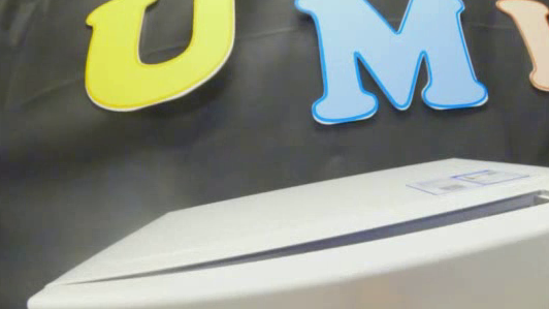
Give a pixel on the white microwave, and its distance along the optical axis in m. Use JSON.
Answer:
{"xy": [331, 286], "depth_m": 0.117}

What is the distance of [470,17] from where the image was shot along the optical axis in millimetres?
581

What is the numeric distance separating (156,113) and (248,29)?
23.0cm

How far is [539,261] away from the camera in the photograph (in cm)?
10.9

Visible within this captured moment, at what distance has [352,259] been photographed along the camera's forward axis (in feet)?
0.40

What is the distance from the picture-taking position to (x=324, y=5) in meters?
0.58

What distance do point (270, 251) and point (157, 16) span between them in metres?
0.62

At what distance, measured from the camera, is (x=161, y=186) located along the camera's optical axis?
1.793 feet

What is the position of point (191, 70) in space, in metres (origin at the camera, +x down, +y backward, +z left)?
(-0.170, -0.563, 0.154)

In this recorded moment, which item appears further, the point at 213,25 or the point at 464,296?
the point at 213,25

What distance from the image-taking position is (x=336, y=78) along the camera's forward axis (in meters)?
0.56

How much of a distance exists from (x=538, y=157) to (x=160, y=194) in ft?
2.41

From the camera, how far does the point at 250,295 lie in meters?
0.12

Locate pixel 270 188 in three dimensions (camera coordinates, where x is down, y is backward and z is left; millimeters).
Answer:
(63, -544, 7)

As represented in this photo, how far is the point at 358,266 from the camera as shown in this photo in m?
0.12

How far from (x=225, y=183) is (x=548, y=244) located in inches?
19.19

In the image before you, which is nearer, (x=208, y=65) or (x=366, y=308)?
(x=366, y=308)

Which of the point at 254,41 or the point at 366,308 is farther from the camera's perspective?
the point at 254,41
